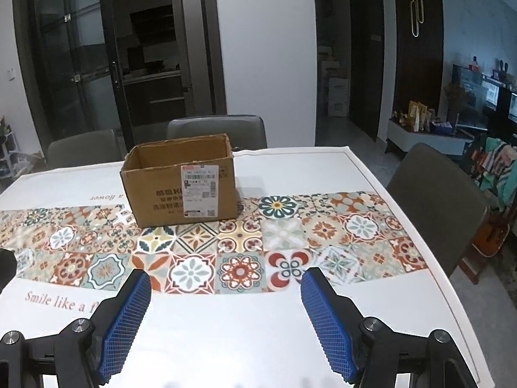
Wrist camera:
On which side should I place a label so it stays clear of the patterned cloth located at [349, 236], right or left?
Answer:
Left.
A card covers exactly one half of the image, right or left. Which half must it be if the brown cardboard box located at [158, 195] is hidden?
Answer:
Left.
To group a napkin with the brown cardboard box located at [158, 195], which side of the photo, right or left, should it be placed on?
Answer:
Left.
